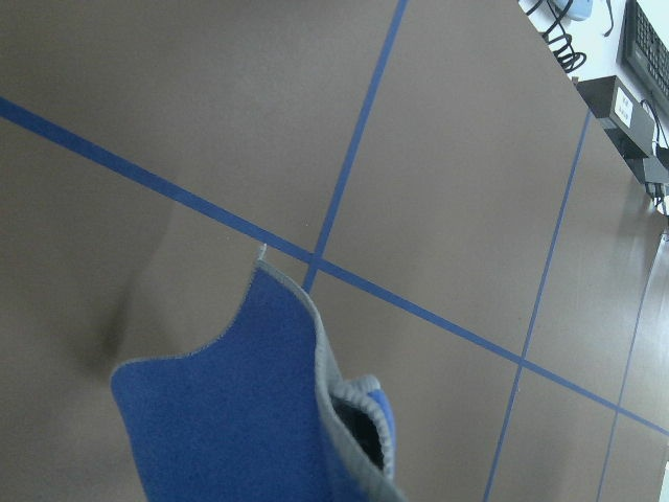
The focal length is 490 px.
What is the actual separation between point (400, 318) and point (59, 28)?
1.222 ft

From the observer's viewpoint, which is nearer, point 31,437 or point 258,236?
point 31,437

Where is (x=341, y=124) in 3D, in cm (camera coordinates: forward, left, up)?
(43.1, -0.6, 11.4)

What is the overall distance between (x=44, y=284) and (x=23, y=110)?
102 millimetres

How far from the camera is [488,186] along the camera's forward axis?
0.58 meters

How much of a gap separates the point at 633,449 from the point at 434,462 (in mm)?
693

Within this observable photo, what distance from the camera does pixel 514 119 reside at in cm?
61.0

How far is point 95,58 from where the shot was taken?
0.30 metres

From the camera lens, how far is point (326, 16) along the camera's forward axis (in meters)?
0.41

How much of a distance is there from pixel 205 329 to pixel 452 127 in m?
0.34

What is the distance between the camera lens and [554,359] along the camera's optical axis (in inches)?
28.82

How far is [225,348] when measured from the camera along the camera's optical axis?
240 millimetres

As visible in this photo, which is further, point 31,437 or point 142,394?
point 31,437

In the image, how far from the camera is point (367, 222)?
0.46 metres

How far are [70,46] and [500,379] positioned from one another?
583mm

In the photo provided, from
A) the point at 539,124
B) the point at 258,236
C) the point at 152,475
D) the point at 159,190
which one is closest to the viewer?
the point at 152,475

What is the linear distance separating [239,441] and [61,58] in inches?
9.64

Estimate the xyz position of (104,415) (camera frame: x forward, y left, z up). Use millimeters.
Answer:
(320, 152, -107)

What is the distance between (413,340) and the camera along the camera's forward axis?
0.52 meters

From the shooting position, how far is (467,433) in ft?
1.95

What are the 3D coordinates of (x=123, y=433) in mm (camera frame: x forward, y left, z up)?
(328, 143, -121)

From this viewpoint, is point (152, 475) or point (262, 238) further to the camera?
point (262, 238)

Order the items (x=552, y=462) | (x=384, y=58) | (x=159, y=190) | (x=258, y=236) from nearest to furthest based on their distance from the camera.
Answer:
(x=159, y=190)
(x=258, y=236)
(x=384, y=58)
(x=552, y=462)
